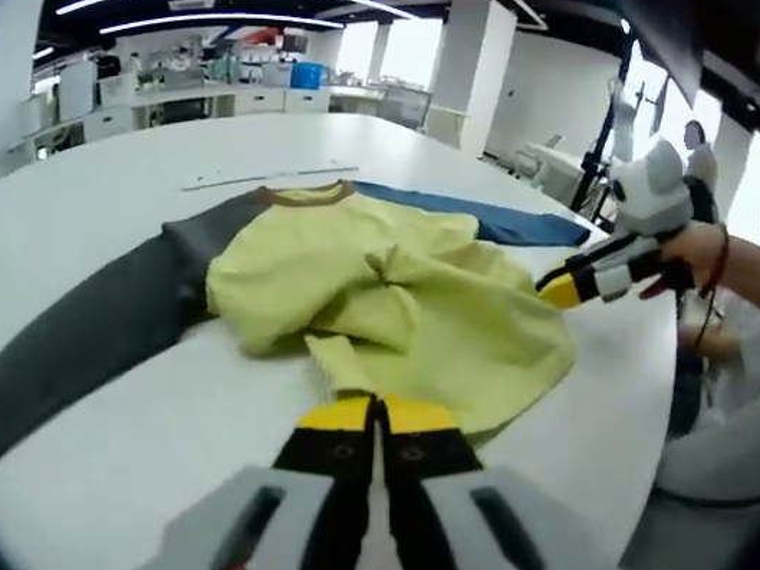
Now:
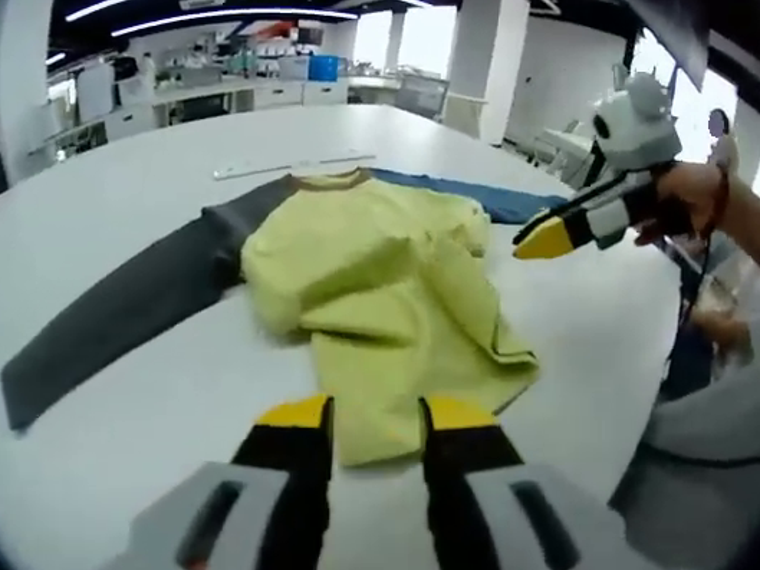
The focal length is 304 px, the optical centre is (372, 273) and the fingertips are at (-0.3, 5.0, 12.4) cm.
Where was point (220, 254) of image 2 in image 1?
[182, 276]
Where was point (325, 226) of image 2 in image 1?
[305, 245]
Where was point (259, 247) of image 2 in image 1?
[228, 268]
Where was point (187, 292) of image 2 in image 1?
[150, 317]
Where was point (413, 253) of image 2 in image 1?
[403, 276]
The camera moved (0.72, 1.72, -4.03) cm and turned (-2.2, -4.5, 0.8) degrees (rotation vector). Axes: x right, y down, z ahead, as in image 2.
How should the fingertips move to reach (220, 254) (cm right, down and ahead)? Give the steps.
Match in image 1: (182, 276)
Lens distortion: too large to triangulate
Depth by eye ≈ 25.8 cm
Right of the camera ≈ -14.2 cm
Down from the camera ≈ -1.7 cm
From the fingertips = (right, down, depth) − fingertips = (-14.2, -1.7, 25.8) − (-0.3, 5.0, 12.4) = (-13.9, -6.7, 13.4) cm
If I closed now, would that point be between the fingertips? no
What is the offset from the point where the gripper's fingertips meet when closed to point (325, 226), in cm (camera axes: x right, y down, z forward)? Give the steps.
Match in image 1: (305, 245)
Lens distortion: too large to triangulate
Depth by eye ≈ 33.3 cm
Right of the camera ≈ -5.2 cm
Down from the camera ≈ -5.3 cm
From the fingertips = (right, down, depth) − fingertips = (-5.2, -5.3, 33.3) − (-0.3, 5.0, 12.4) = (-4.9, -10.3, 20.9) cm
If I closed now, would that point be between the fingertips? no
